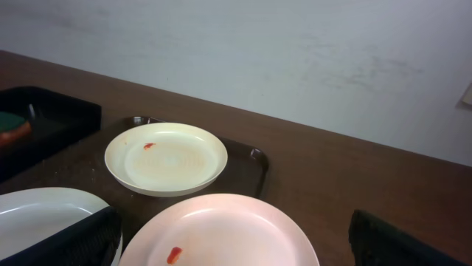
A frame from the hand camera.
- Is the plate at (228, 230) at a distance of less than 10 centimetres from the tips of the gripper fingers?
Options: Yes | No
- No
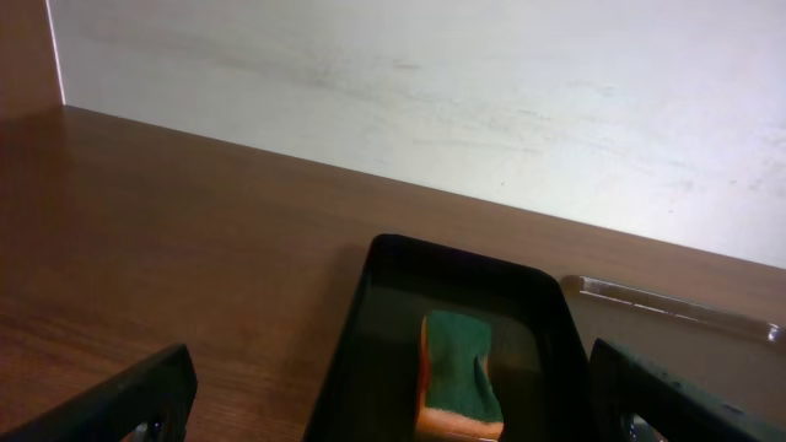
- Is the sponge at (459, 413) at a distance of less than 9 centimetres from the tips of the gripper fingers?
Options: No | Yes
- No
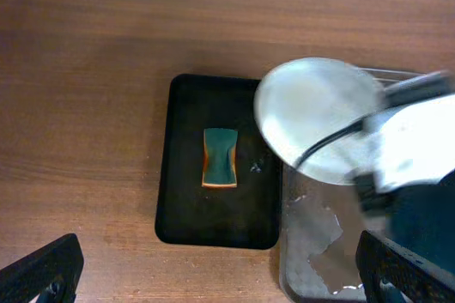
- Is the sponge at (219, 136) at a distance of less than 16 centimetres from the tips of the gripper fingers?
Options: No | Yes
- No
